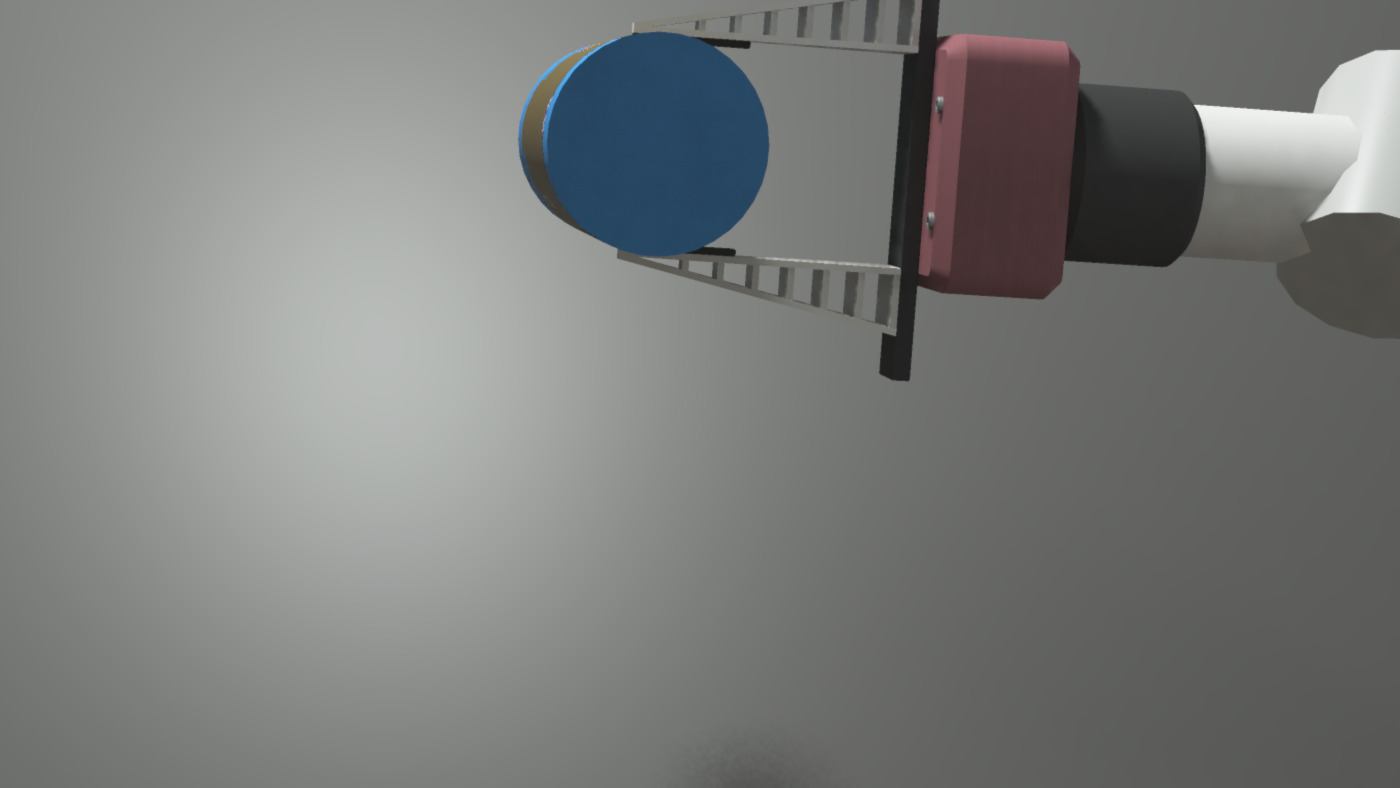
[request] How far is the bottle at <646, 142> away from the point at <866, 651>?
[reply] About 0.319 meters apart.
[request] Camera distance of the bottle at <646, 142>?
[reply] Roughly 0.673 meters from the viewpoint.
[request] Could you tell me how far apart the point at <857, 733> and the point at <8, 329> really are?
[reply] Roughly 0.372 meters in a straight line.
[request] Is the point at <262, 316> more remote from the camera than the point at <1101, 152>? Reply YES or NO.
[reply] YES
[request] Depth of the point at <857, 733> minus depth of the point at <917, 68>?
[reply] Roughly 0.165 meters farther from the camera.
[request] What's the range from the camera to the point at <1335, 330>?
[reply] Somewhere near 1.020 meters.
